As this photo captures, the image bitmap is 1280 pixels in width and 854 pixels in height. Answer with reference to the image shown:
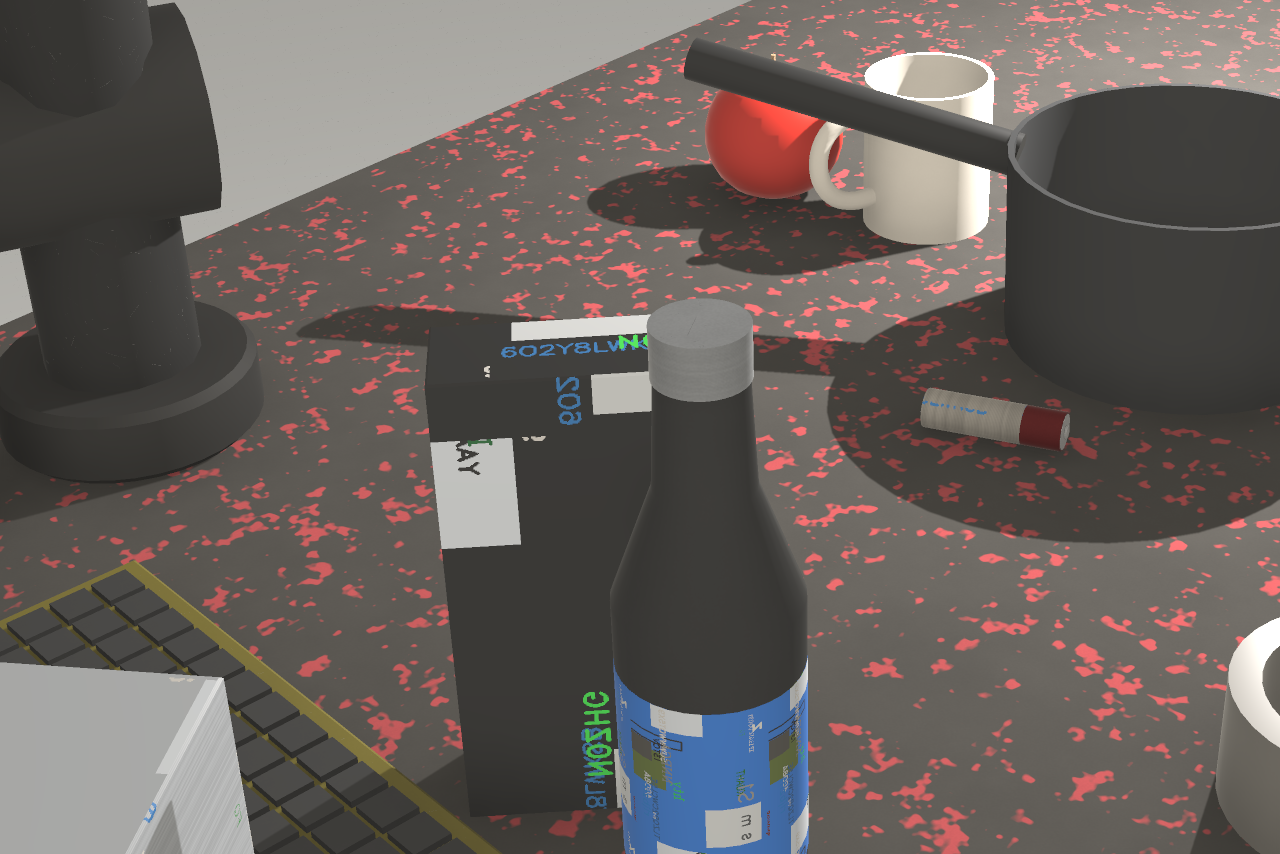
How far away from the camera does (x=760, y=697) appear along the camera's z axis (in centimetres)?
65.1

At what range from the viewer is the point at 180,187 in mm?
953

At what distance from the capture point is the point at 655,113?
1339 millimetres

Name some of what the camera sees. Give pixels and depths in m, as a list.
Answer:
- box [537, 546]: 0.729 m
- bottle [709, 614]: 0.636 m

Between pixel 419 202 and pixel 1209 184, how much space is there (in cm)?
43.5

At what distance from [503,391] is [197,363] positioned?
1.176ft

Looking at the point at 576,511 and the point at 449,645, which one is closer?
the point at 576,511

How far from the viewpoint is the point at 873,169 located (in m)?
1.17

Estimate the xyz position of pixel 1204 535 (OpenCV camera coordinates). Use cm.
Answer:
(23.8, 4.6, 92.3)

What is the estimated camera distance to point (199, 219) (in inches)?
134.65

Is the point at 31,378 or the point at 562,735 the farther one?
the point at 31,378

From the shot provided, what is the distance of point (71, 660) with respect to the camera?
0.85m

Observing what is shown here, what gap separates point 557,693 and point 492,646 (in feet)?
0.10

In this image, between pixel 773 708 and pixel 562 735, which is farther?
pixel 562 735

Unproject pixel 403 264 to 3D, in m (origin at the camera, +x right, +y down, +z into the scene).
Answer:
(-0.127, -0.087, 1.175)

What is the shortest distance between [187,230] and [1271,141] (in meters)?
2.52

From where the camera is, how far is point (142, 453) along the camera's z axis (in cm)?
98.6

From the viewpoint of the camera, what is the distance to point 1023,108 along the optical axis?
4.336 feet
